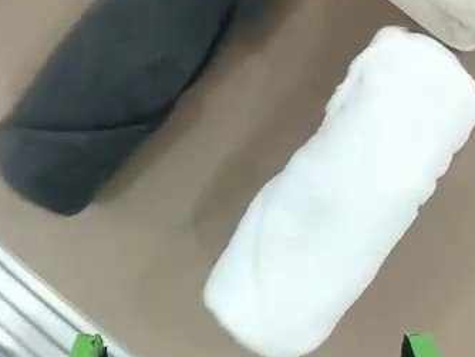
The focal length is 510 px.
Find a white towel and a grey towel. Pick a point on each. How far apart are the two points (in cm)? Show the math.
White towel: pixel (324, 224), depth ≈ 28.2 cm
Grey towel: pixel (110, 86), depth ≈ 27.7 cm
Gap across the image ≈ 14.4 cm
Depth gap = 28.2 − 27.7 = 0.5 cm
Straight-line distance = √(gap across the image² + depth gap²) = √(14.4² + 0.5²) = 14.4 cm
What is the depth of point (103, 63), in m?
0.27
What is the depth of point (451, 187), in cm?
34.6
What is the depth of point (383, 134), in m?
0.28
